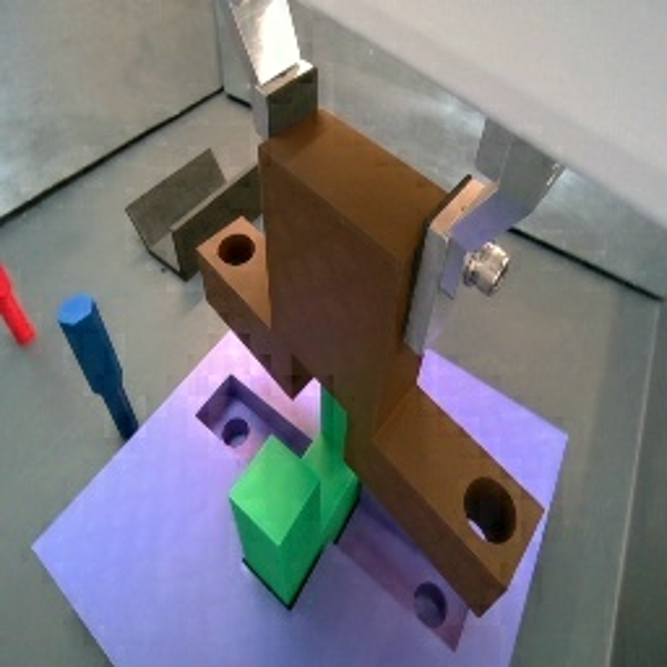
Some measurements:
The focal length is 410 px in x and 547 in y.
I'd like the distance from the camera to the green U-shaped block at 293,511. In inches, please. -> 6.9
From the board at 147,553, how far is the green U-shaped block at 293,511? In inches, please. -> 3.9
The board at 147,553: less than 19 inches from camera? -> Yep
From the camera's point of view, is the blue peg at 100,360 or the spot at 58,259 farther away? -> spot at 58,259
Give the depth of the spot at 483,22 relative to the camera. In inches, please. -> 2.4
Tell me the distance between the camera and the spot at 637,241. In inches, please. -> 16.1
How far away from the viewer does the spot at 115,58 sit? In inches, please. -> 22.1
